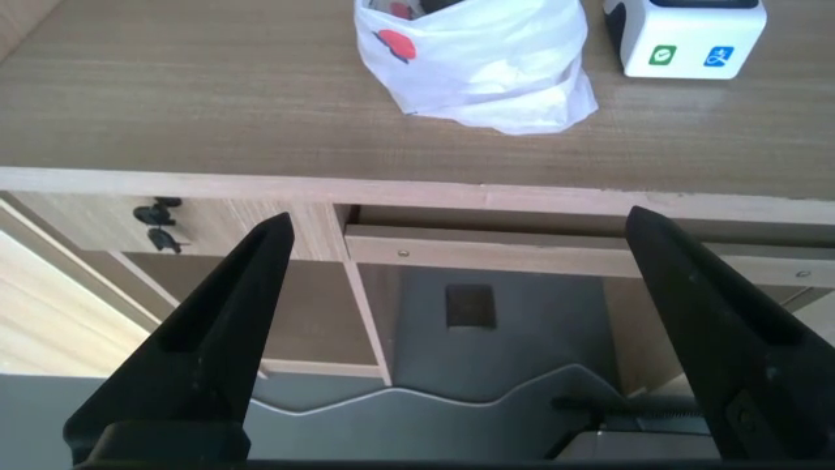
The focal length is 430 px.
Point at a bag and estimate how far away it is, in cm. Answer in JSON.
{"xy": [476, 64], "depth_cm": 25.1}
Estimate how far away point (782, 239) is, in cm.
38.6
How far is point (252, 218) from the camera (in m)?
0.36
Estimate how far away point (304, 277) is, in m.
0.84
